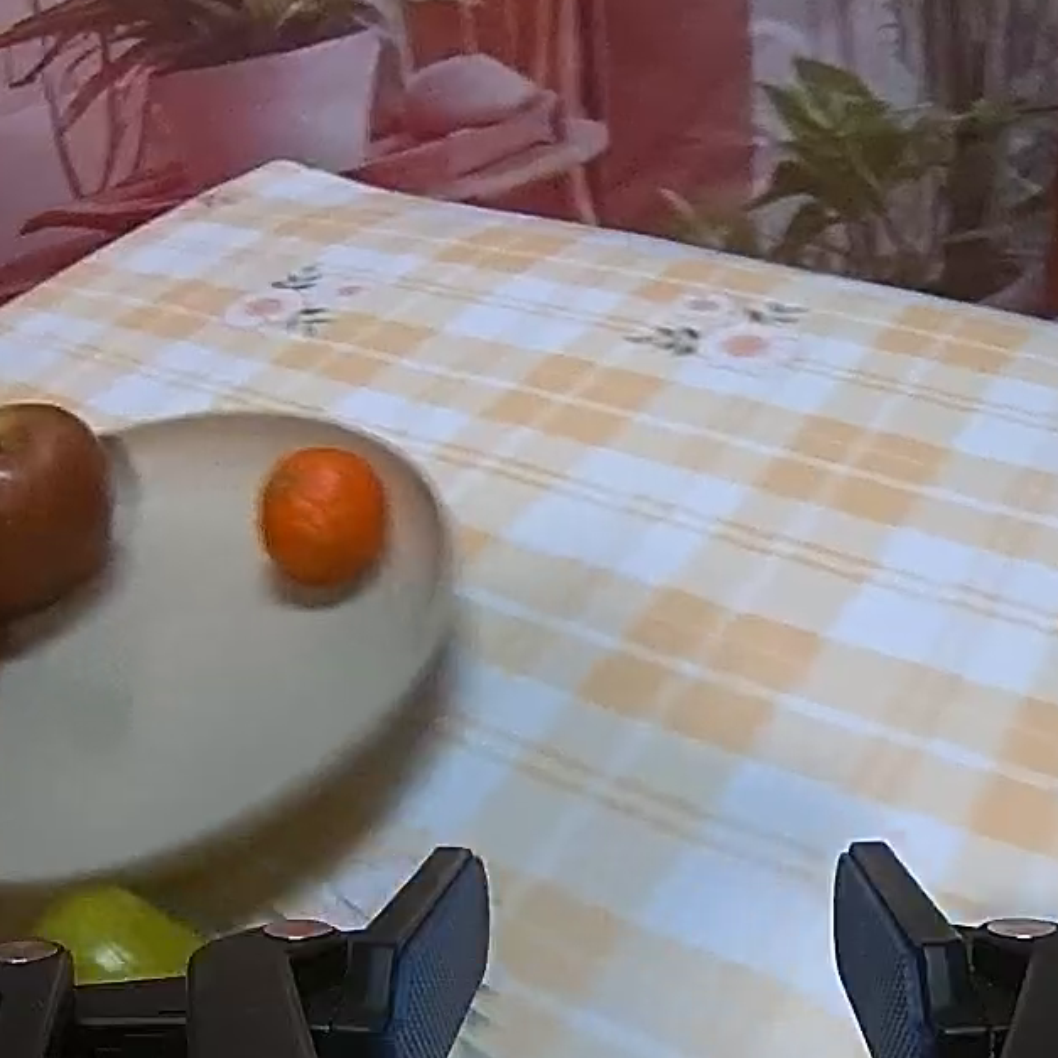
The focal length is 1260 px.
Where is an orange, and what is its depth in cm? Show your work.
Pixel: (319, 505)
Endpoints: (322, 448), (322, 589)
Apparent span = 589 - 448 = 141 px
Physical span ≈ 4.0 cm
Distance = focal length * physical span / apparent span = 1260 * 4.0 / 141 = 35.7 cm
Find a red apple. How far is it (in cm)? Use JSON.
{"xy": [10, 490], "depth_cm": 32.8}
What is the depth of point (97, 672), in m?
0.336
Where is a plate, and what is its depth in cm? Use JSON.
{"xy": [189, 696], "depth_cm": 32.7}
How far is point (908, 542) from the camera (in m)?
0.370
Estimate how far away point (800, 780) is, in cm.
29.9
